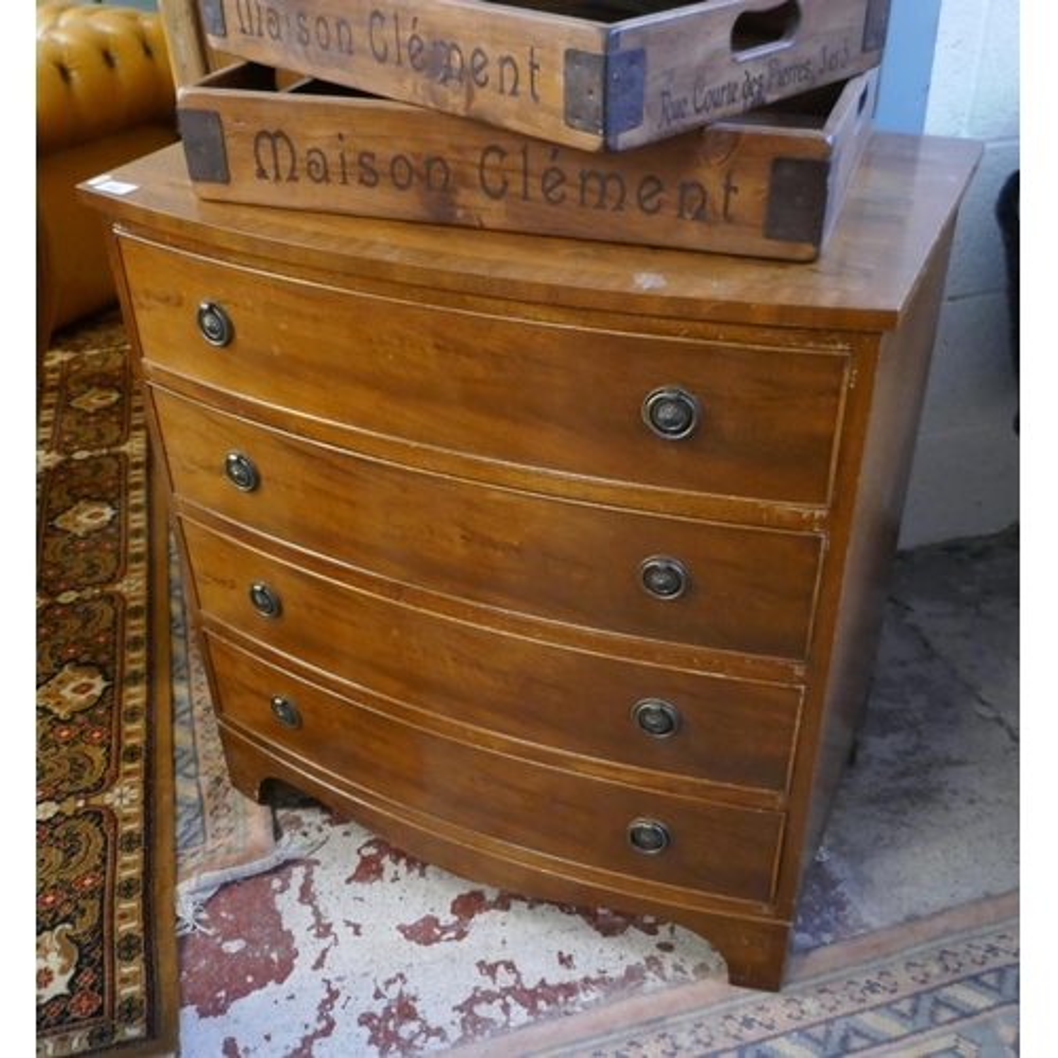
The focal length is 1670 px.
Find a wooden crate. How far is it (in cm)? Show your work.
Pixel: (521, 172)
Endpoints: (185, 147), (845, 185)
Apparent size = √((845 - 185)² + (185 - 147)²) = 661 px
True size ≈ 58.6 cm
Depth = focal length · true size / apparent size = 1670 · 58.6 / 661 = 148.1 cm
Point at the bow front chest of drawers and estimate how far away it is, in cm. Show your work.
Pixel: (540, 527)
Endpoints: (134, 343), (870, 667)
Apparent size = √((870 - 134)² + (667 - 343)²) = 804 px
True size ≈ 76.9 cm
Depth = focal length · true size / apparent size = 1670 · 76.9 / 804 = 159.7 cm
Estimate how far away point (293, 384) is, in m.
1.608
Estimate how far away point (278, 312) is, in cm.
157.1
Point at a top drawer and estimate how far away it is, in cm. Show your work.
Pixel: (506, 379)
Endpoints: (138, 316), (836, 443)
Apparent size = √((836 - 138)² + (443 - 316)²) = 709 px
True size ≈ 63.6 cm
Depth = focal length · true size / apparent size = 1670 · 63.6 / 709 = 149.8 cm
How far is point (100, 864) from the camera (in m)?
1.985
